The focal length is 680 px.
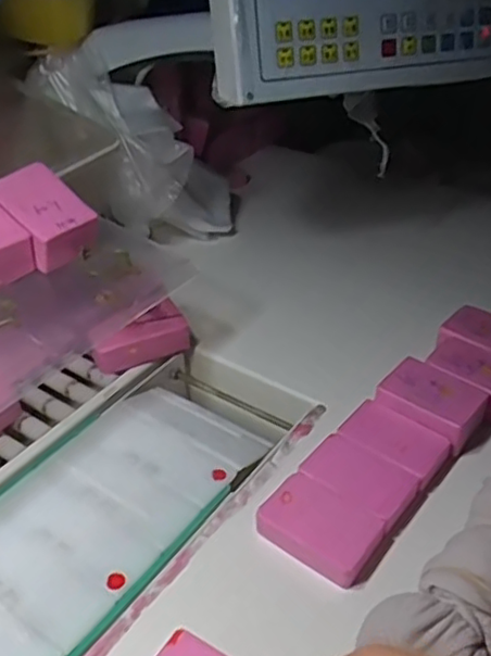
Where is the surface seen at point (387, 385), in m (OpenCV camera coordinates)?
(0.103, 0.041, 0.492)

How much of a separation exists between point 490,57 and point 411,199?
0.308 metres

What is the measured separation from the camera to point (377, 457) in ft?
1.486

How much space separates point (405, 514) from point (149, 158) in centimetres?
39.1

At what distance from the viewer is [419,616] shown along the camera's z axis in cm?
33.1

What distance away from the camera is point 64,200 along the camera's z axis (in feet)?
1.601

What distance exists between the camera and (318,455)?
0.457 meters

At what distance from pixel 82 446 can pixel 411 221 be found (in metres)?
0.549

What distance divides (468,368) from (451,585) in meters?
0.202

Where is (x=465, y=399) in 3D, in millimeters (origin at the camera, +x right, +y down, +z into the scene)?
(156, 51, 480)

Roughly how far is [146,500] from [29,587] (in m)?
0.083

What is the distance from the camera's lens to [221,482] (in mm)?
450

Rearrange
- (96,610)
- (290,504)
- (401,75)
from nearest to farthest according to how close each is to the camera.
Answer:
(96,610) → (290,504) → (401,75)

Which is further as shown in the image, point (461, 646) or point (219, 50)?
point (219, 50)

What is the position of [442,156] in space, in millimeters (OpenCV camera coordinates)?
(291, -253, 989)

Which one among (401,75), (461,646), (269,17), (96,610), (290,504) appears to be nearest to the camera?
(461,646)

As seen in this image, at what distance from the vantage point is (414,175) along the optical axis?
32.99 inches

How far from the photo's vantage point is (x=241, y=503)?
0.450 meters

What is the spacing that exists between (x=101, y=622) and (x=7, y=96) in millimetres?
505

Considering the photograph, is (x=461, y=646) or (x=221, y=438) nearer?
(x=461, y=646)

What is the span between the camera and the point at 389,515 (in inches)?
16.47

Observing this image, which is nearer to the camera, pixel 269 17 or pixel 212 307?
pixel 269 17

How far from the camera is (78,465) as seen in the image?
462mm
